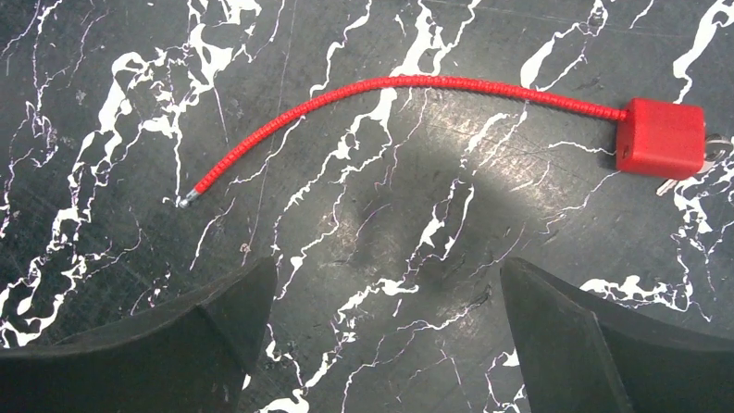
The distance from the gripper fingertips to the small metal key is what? Approximately 6.7 inches.
